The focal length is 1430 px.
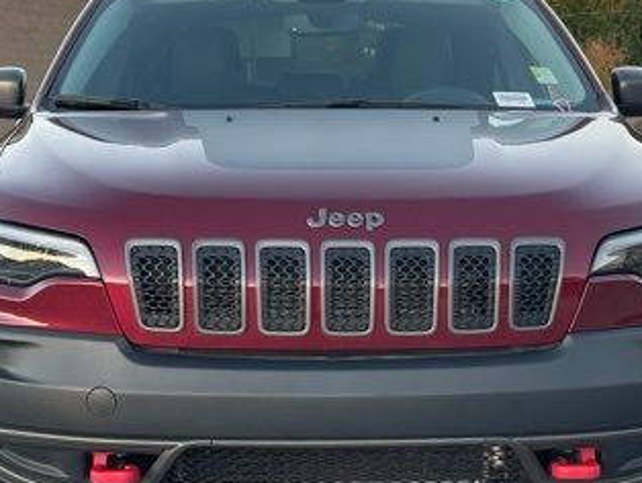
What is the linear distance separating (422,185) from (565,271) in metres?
0.39

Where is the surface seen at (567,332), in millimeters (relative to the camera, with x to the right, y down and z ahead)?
(545, 201, 3143)

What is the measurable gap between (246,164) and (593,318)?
2.98ft

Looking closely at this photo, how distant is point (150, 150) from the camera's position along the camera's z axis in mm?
3613

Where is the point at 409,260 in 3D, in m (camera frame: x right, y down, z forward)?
(0.20, 0.04, 3.14)

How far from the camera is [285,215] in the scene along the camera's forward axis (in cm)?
317

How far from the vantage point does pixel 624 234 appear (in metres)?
3.27

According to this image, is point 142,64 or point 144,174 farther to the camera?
point 142,64

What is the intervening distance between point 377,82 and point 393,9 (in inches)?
17.7

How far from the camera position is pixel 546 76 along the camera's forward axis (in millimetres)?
4664

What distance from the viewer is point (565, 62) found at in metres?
4.76

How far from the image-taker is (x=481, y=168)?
3.45 metres

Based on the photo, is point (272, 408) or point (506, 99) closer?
point (272, 408)

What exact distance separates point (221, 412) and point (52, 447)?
40 centimetres

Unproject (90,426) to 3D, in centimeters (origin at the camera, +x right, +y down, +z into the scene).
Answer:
(-49, 40, 307)

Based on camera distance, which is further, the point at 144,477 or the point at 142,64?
the point at 142,64

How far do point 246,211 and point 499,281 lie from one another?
0.58 metres

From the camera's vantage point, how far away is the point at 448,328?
3115mm

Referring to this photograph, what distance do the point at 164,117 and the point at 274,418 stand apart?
1.37m

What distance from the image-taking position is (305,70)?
4.57m

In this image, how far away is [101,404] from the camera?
3.06m
